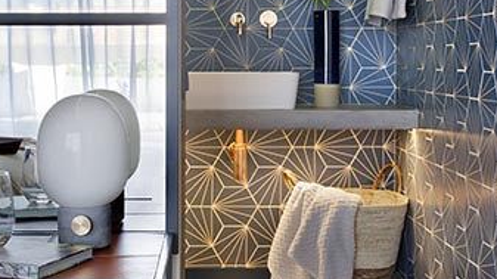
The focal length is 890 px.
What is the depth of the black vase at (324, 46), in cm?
386.7
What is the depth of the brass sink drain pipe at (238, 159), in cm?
387.1
